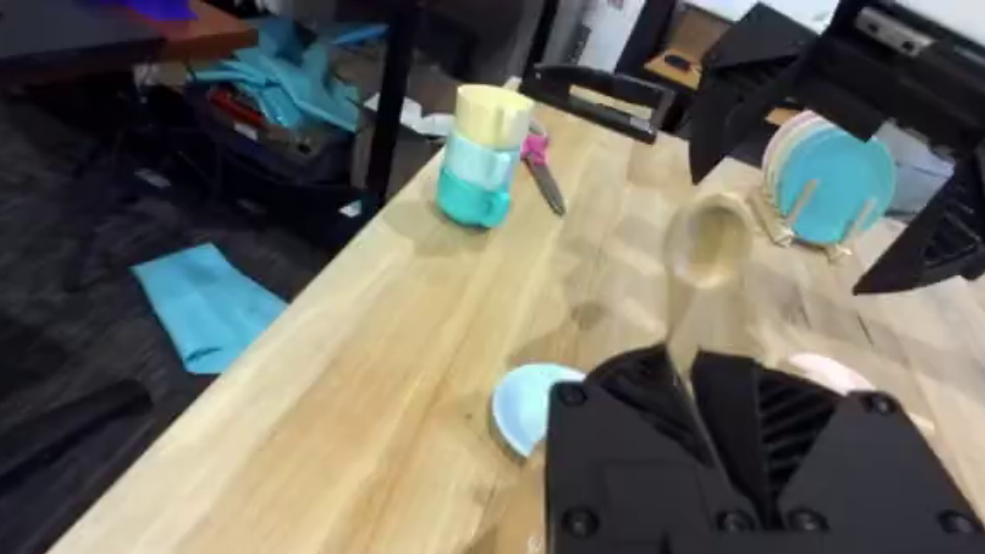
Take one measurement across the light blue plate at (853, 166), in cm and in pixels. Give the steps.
Physical span ≈ 9.9 cm
Edges: (814, 136), (852, 221)
Span in pixels = √((852 − 814)² + (221 − 136)²) = 93 px
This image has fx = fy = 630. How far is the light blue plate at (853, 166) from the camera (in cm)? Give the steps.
Distance from the camera = focal length × physical span / span in pixels = 630 × 9.9 / 93 = 67.1 cm
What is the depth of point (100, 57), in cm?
77.5
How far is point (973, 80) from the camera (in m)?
0.299
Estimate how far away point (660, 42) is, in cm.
206.6
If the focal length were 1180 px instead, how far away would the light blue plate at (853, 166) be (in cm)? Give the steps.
Distance from the camera = focal length × physical span / span in pixels = 1180 × 9.9 / 93 = 125.6 cm
